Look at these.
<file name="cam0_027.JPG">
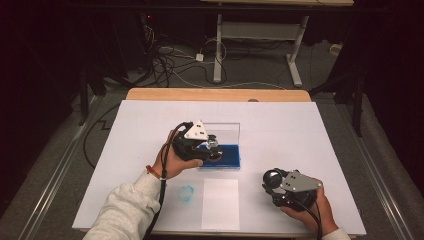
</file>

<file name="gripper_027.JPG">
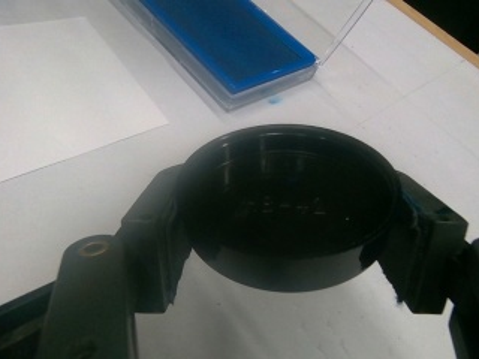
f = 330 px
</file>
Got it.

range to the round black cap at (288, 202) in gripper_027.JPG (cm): 8
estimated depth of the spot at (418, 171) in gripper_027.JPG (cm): 22
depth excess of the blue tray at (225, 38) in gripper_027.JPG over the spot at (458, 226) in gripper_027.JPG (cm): 16
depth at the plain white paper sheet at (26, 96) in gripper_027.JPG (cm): 17
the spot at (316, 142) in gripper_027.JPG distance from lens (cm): 9
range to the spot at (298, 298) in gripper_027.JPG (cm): 14
